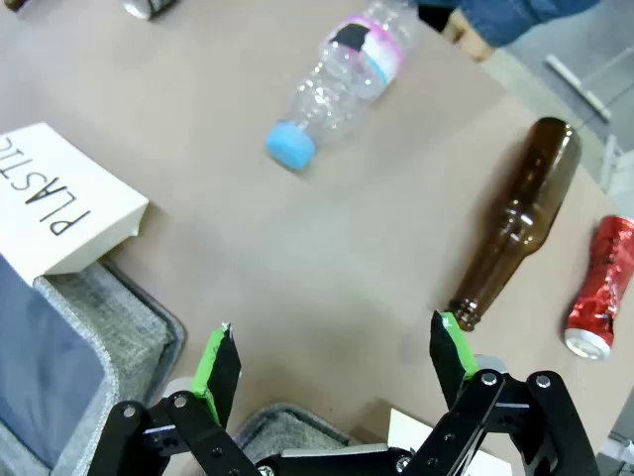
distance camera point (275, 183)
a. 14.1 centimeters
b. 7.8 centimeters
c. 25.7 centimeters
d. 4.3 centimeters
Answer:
c
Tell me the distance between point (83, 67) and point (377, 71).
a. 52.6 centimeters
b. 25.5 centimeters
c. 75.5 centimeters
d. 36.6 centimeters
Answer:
b
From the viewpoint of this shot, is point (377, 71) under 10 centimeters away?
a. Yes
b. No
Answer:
b
